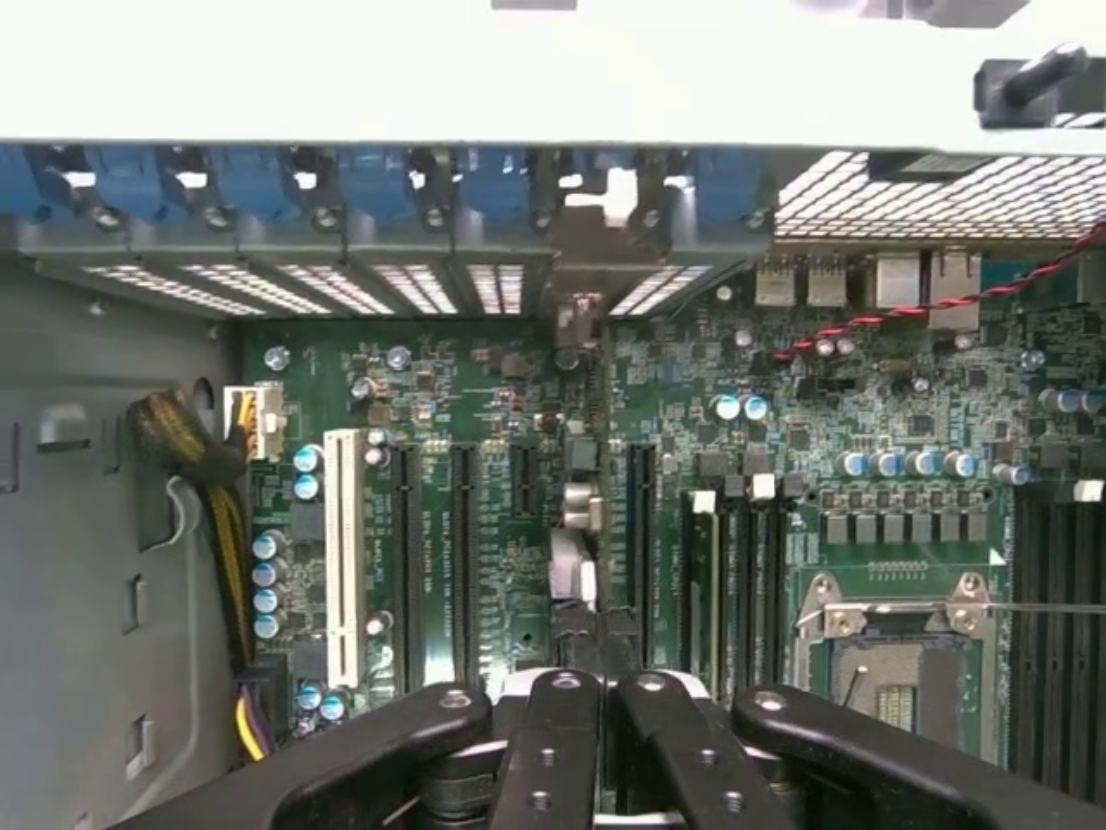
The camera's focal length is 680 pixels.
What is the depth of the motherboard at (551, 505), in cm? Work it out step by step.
Real size ≈ 27.6 cm
Opposite edges: (251, 494), (1015, 524)
Size in pixels = √((1015 - 251)² + (524 - 494)²) = 765 px
Depth = focal length × real size / size in pixels = 680 × 27.6 / 765 = 24.5 cm
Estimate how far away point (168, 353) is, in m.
0.195
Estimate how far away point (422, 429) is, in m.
0.237
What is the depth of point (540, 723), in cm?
9.4
